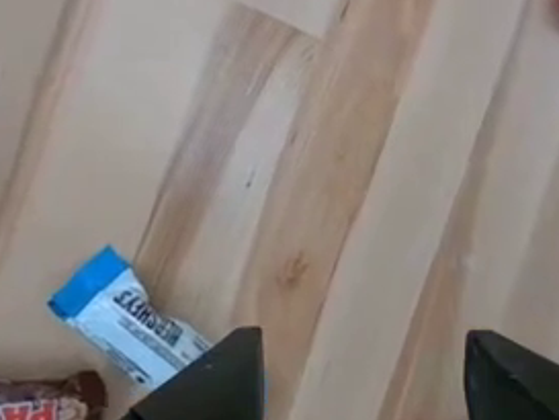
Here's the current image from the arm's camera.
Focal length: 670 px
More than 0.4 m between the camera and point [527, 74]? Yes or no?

no

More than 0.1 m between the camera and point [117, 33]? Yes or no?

yes

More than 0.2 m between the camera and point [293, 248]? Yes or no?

yes

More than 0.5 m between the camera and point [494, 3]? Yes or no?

no

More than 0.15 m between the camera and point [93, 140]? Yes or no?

yes

